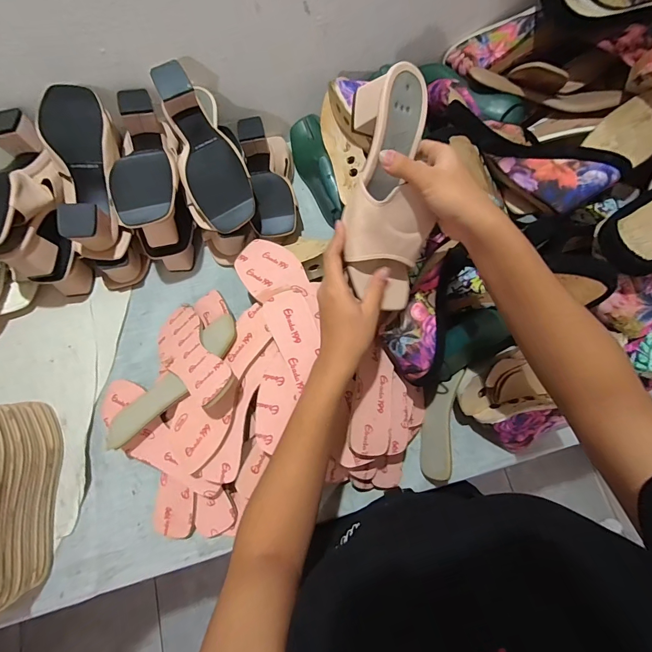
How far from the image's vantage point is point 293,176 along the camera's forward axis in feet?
2.268

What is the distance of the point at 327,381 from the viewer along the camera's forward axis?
354 millimetres

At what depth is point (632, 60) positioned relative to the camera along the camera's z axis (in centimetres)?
49.1

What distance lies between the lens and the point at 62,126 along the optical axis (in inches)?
20.06

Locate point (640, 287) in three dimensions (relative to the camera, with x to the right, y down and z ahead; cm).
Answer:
(40.8, -4.9, 46.1)

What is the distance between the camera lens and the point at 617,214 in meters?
0.469

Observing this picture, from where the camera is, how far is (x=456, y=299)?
48.0 centimetres

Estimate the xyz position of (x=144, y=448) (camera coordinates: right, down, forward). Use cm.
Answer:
(-26.1, 17.6, 52.2)

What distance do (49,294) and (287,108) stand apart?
1.745 ft

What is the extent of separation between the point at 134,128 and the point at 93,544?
0.616 m

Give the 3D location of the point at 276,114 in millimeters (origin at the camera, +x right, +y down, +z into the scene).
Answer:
(-92, -396, 661)

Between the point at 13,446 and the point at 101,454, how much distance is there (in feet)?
0.363

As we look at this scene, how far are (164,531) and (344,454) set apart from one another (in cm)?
28.1

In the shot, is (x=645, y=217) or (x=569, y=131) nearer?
(x=645, y=217)

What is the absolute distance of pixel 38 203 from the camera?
1.657 feet

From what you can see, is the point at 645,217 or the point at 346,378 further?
the point at 645,217

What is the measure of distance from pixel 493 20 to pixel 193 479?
0.867 m

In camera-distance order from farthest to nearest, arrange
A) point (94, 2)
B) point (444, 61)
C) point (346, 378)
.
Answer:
point (444, 61) > point (94, 2) > point (346, 378)

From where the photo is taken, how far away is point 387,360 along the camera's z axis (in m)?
0.478

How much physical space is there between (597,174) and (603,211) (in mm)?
136

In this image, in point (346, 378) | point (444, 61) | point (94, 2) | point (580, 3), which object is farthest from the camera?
point (444, 61)

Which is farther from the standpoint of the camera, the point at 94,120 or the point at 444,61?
the point at 444,61

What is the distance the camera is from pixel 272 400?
18.39 inches
